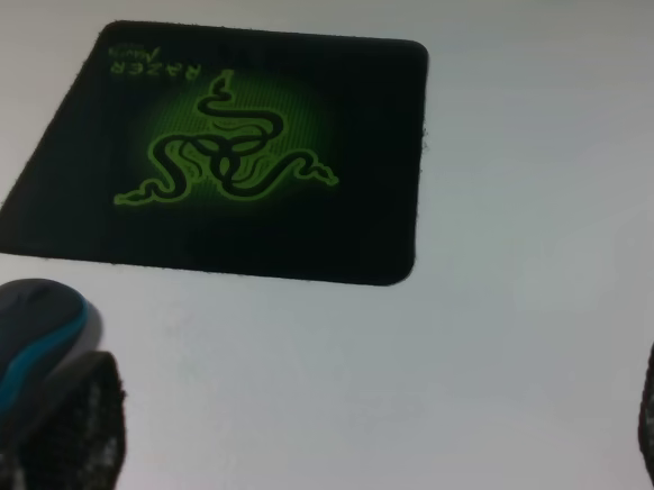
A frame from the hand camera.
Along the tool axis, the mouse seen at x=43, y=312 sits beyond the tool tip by 9.4 inches.
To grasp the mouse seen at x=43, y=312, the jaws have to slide left.
